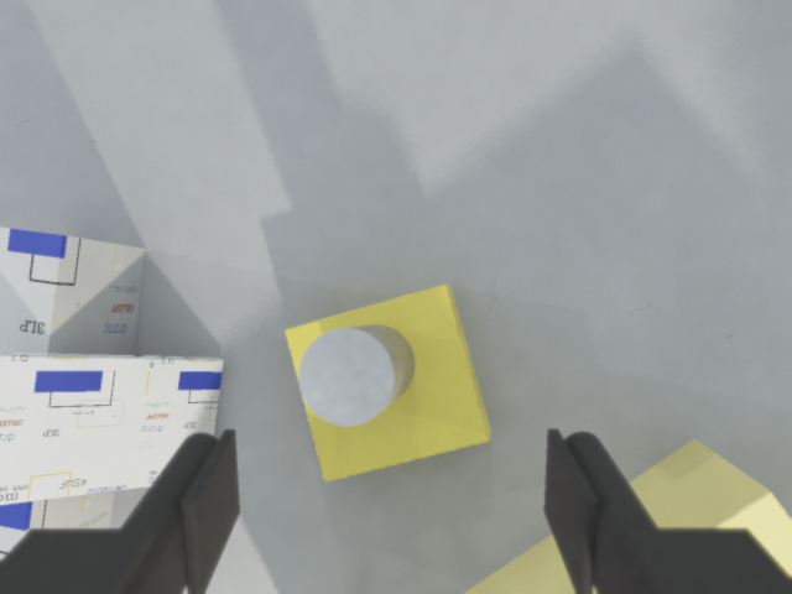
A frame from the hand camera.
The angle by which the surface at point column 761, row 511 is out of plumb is 90°.
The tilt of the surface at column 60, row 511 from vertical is 0°.
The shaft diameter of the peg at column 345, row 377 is 3.0 cm.
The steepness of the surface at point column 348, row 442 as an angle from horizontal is 0°.
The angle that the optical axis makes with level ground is 81°.
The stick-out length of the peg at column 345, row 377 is 5.0 cm.
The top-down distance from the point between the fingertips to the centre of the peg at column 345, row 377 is 2.7 cm.
